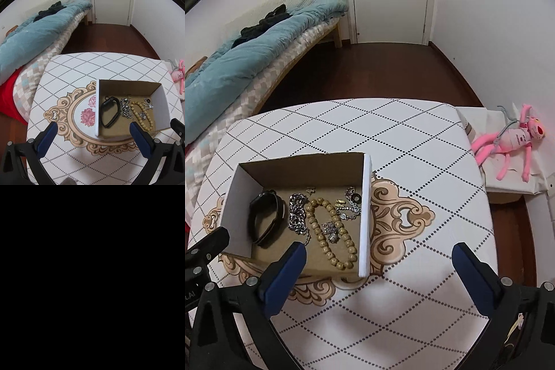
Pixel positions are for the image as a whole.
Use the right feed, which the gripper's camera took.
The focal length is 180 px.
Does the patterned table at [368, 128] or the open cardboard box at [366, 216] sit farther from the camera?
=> The patterned table, I'd say.
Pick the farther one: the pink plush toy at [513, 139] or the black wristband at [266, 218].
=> That's the pink plush toy.
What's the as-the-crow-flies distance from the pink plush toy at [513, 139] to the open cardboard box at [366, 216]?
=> Approximately 0.701 meters.
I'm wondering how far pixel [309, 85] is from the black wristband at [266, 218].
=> Estimated: 1.285 meters.
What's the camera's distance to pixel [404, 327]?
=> Roughly 0.152 meters.
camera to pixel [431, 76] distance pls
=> 1.164 meters from the camera.
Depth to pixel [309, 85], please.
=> The depth is 1.155 meters.
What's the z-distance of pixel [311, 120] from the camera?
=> Maybe 0.310 meters.
